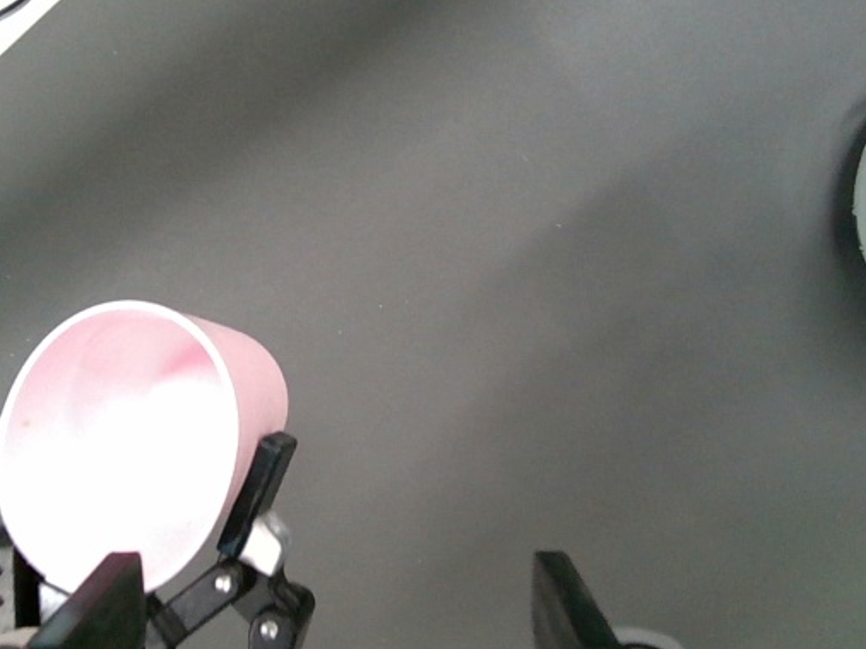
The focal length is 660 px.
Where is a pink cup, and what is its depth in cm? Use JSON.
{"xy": [134, 420], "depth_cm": 23.5}
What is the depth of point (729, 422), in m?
0.570
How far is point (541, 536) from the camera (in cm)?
60.3
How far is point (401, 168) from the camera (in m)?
0.559
